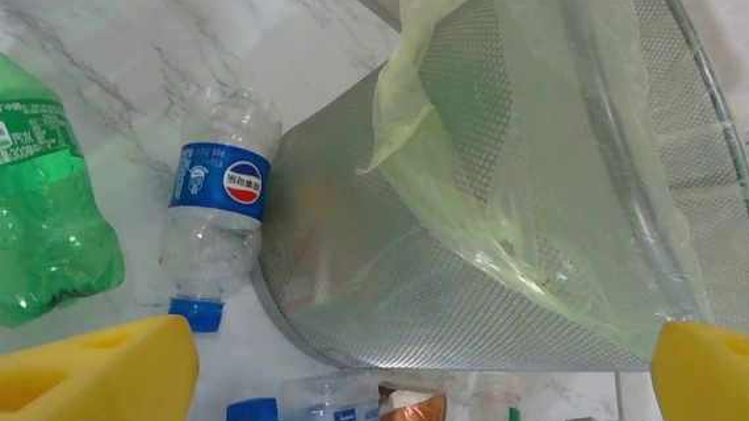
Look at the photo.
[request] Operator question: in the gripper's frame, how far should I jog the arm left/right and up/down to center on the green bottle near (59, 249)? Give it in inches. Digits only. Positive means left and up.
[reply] 6.8, -2.9
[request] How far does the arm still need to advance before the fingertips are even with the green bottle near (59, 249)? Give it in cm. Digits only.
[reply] 12.3
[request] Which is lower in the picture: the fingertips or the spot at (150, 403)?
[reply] the spot at (150, 403)
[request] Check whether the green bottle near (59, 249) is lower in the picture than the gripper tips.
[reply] no
